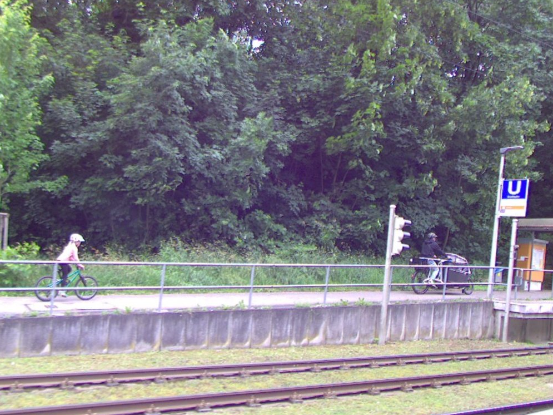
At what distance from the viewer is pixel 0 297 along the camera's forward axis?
9.98 metres

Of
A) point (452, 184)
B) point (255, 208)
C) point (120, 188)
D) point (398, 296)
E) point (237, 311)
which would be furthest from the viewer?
point (452, 184)

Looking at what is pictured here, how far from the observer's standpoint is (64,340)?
29.3 ft

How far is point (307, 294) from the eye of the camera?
13382 millimetres

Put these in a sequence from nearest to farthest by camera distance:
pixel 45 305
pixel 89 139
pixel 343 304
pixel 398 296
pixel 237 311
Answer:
pixel 45 305
pixel 237 311
pixel 343 304
pixel 398 296
pixel 89 139

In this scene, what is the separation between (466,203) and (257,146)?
12.5 meters

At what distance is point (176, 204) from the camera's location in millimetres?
16804

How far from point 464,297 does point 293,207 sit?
612cm

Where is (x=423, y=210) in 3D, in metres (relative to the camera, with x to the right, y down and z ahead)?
(5.65, 0.13, 21.82)

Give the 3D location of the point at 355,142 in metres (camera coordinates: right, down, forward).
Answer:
(2.47, -1.98, 17.89)

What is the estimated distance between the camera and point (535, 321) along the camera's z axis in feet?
54.4

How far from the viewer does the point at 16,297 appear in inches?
391

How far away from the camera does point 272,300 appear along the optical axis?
39.2ft

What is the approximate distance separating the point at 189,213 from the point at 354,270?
18.0 feet

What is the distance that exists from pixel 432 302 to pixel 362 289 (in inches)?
77.7

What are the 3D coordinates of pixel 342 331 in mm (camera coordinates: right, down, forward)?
(1476, 2724, 12513)

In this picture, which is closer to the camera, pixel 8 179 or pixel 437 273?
pixel 8 179

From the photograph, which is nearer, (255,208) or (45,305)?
(45,305)

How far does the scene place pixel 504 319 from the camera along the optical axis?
51.7 feet

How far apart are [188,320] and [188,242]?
738 centimetres

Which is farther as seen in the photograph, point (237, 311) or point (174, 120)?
point (174, 120)

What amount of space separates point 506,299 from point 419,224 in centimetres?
570

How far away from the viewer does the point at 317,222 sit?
19.0 metres
